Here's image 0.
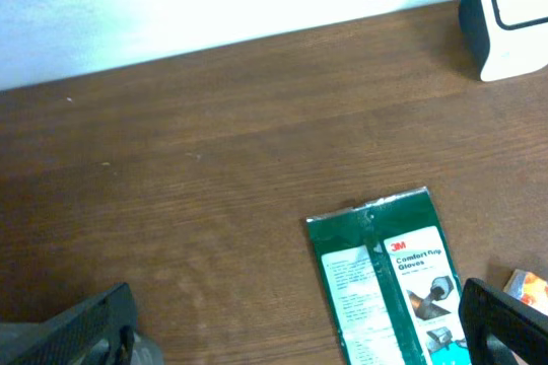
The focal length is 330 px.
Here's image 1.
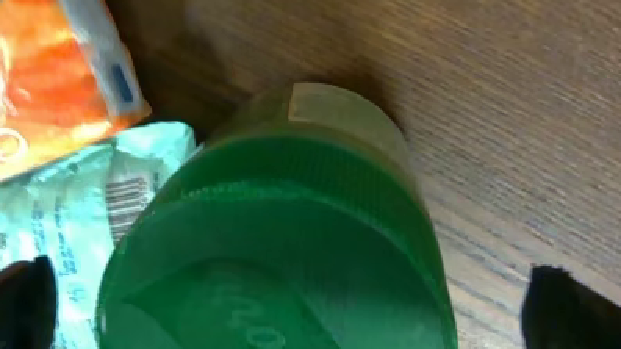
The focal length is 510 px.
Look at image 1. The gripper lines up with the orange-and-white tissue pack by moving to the left.
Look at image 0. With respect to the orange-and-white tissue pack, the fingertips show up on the left side of the frame.
